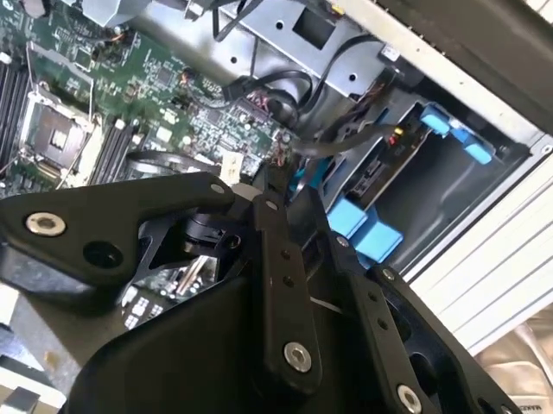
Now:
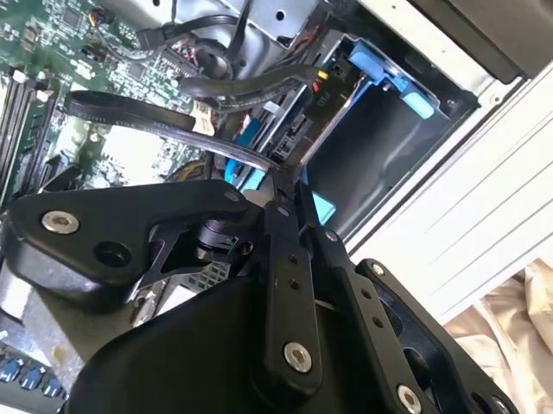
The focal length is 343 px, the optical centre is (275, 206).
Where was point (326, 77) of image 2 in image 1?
[401, 133]
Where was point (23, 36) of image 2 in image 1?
[124, 91]
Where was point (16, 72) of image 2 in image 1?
[118, 120]
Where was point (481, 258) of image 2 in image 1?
[524, 282]
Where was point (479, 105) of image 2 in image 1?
[530, 154]
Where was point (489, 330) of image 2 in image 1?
[533, 357]
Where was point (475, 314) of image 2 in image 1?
[517, 339]
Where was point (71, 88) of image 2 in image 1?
[157, 131]
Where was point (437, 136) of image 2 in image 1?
[493, 178]
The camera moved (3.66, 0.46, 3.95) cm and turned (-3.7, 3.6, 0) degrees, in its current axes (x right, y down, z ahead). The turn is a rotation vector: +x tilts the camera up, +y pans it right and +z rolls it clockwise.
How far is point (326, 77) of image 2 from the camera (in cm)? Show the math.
Match in image 1: (401, 133)
Lens distortion: small
Corrected for the turn = (401, 133) rotated by (3.7, -3.6, 0) degrees = (379, 111)
Disparity in x = 379 − 326 = 53 px
Pixels from centre = 379 − 275 = 104 px
Depth = (focal length × move right − pixels from centre × move ahead) ÷ disparity = (343 × 3.66 − 104 × 3.95) ÷ 53 = (1255.38 − 410.8) ÷ 53 = 844.58 ÷ 53 = 15.9 cm
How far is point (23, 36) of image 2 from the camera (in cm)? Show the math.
Match in image 1: (124, 91)
Lens distortion: small
Corrected for the turn = (124, 91) rotated by (3.7, -3.6, 0) degrees = (93, 62)
Disparity in x = 93 − 23 = 70 px
Pixels from centre = 93 − 275 = -182 px
Depth = (focal length × move right − pixels from centre × move ahead) ÷ disparity = (343 × 3.66 − (-182) × 3.95) ÷ 70 = (1255.38 − (-718.9)) ÷ 70 = 1974.28 ÷ 70 = 28.2 cm
